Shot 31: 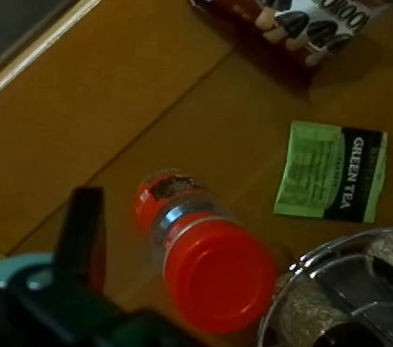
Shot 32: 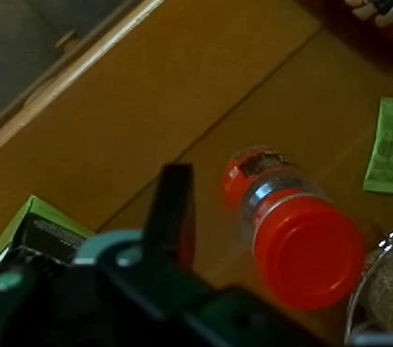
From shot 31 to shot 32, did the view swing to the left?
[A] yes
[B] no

[A] yes

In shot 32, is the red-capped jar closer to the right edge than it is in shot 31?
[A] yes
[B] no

[A] yes

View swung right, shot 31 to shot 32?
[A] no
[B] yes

[A] no

